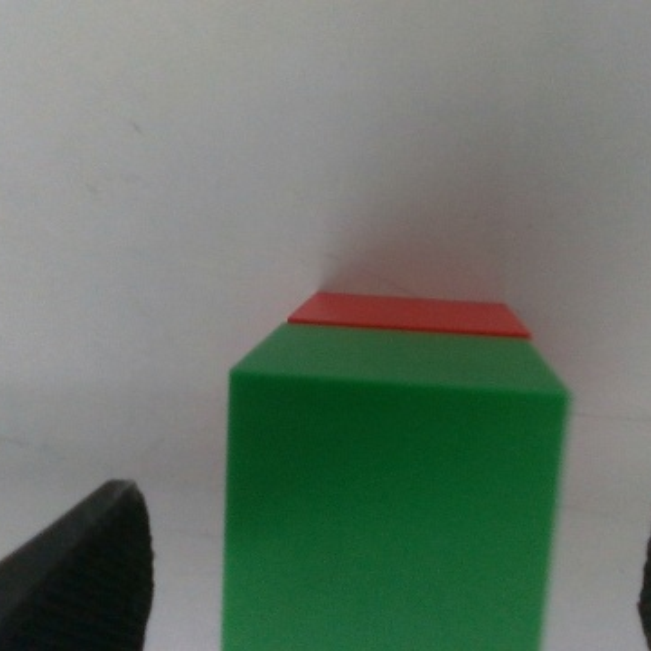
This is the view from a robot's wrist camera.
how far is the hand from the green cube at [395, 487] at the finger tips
0.9cm.
